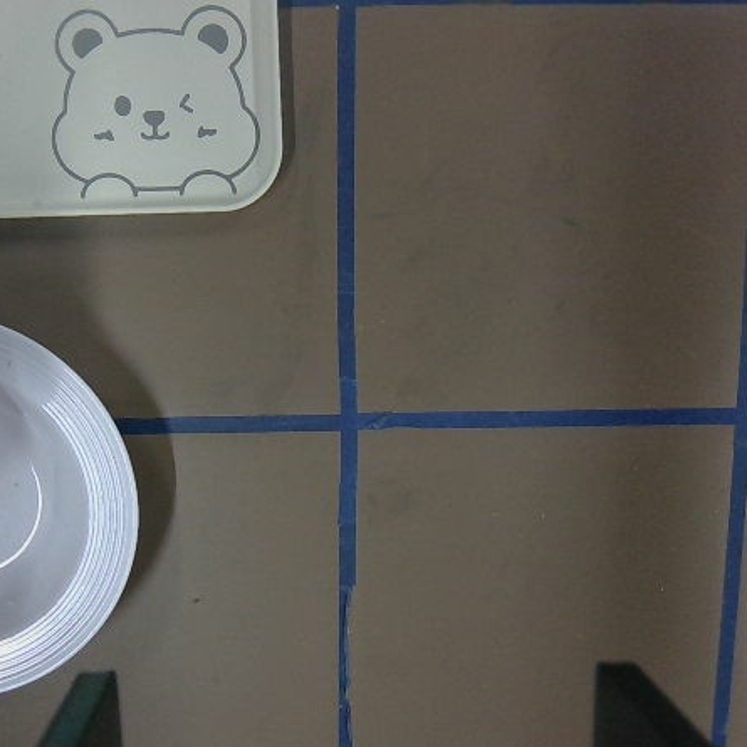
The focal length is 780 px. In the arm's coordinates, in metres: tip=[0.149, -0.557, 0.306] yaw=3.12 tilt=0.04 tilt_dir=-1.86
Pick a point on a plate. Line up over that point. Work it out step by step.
Plate: at (9, 452)
Spot straight below the gripper: (310, 462)
Offset right in the image ≈ -0.176 m
Offset up in the image ≈ 0.011 m
Image right, in the arm's axes = (cos(yaw), sin(yaw)) = (cos(3.12), sin(3.12)) = (-1.000, 0.022)
Image up, in the arm's axes = (-sin(yaw), cos(yaw)) = (-0.022, -1.000)
Move = offset right × image right + offset up × image up = -0.176 × (-1.000, 0.022) + 0.011 × (-0.022, -1.000) = (0.176, -0.015) m
Target = tip + move = (0.149, -0.557) + (0.176, -0.015) = (0.325, -0.572) m
Distance to move = √(0.176² + (-0.015)²) = 0.177 m
Lined up before moving (within 0.02 m)? 0.177 ≥ 0.02, so no
